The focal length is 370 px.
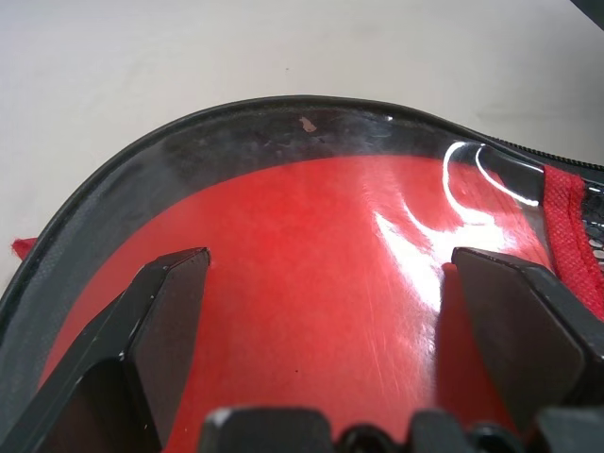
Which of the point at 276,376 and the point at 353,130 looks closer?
the point at 276,376

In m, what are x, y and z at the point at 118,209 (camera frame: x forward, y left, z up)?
(0.124, 0.060, 0.007)

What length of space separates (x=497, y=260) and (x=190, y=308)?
0.07 m

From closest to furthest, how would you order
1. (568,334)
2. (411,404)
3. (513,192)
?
(568,334)
(411,404)
(513,192)

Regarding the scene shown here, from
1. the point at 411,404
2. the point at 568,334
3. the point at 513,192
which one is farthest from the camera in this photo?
the point at 513,192

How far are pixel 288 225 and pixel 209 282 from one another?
0.03m

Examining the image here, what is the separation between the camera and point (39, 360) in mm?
96

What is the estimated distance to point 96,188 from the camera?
0.13 meters

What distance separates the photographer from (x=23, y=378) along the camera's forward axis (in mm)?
96

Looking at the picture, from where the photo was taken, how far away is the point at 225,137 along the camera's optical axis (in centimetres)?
13.7

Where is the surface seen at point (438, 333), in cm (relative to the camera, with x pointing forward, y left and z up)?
(9.8, -3.7, -2.7)

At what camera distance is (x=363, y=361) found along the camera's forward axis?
0.10 m

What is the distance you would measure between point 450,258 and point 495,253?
0.02 metres

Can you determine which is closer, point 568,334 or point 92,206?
point 568,334

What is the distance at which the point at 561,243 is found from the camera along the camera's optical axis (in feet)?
0.36

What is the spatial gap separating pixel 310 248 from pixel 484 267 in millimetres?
49

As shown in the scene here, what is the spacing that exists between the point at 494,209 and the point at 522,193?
11mm

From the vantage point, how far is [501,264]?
8.1cm

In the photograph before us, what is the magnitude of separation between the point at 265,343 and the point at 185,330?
2.5cm

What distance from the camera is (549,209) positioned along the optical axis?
11.7 cm

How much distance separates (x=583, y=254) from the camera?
10.6 centimetres

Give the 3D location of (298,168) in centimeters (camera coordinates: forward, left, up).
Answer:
(13.5, 0.0, 2.2)
